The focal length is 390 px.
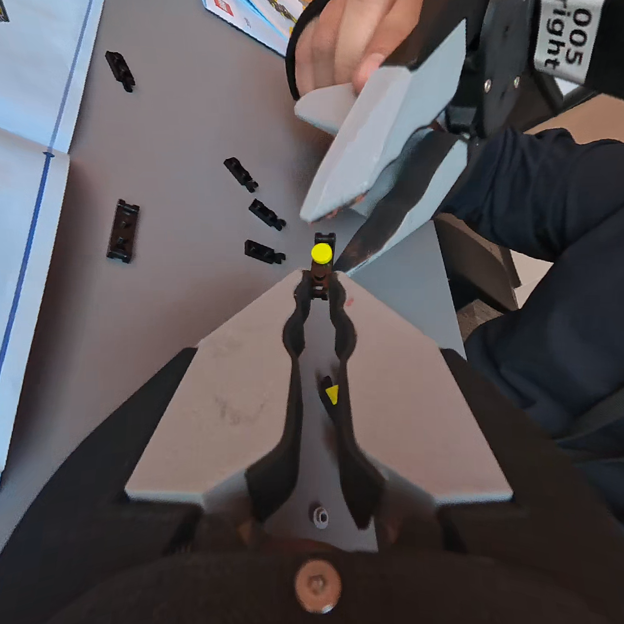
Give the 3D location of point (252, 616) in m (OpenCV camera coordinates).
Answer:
(-0.007, 0.036, 0.047)

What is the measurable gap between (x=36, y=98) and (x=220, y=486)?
0.175 meters

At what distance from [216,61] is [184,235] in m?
0.152

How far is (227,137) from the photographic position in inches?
9.27

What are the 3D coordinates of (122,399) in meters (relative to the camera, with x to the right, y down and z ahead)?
(-0.064, 0.029, 0.136)

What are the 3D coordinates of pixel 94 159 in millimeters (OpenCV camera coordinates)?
(-92, -65, 170)

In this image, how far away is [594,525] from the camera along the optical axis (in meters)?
0.059

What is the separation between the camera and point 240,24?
11.83 inches

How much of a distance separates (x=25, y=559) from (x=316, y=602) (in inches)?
1.64

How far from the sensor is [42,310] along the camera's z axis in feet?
0.433

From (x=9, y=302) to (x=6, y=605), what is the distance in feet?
0.284

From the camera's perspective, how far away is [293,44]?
22.9cm

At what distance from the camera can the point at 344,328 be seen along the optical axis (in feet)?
0.340

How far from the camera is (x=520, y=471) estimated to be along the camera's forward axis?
6.7cm

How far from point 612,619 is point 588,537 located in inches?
0.41

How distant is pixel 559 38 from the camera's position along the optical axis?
18.4 cm

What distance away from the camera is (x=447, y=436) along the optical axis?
73 millimetres

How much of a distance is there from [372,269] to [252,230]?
99 mm
